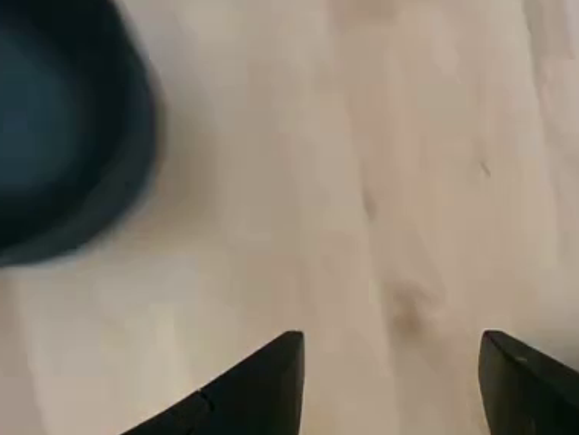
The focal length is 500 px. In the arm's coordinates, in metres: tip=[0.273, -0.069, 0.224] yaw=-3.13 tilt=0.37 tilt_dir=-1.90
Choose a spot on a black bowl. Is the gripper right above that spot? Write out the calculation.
Black bowl: pixel (6, 103)
Spot straight below the gripper: (322, 293)
Offset right in the image ≈ -0.177 m
Offset up in the image ≈ 0.109 m
Image right, in the arm's axes = (cos(yaw), sin(yaw)) = (cos(-3.13), sin(-3.13)) = (-1.000, -0.012)
Image up, in the arm's axes = (-sin(yaw), cos(yaw)) = (0.012, -1.000)
Move = offset right × image right + offset up × image up = -0.177 × (-1.000, -0.012) + 0.109 × (0.012, -1.000) = (0.178, -0.107) m
Goal = tip + move = (0.273, -0.069) + (0.178, -0.107) = (0.451, -0.176) m
Length of the move = √(0.178² + (-0.107)²) = 0.208 m
Lined up (within 0.02 m)? 0.208 ≥ 0.02, so no
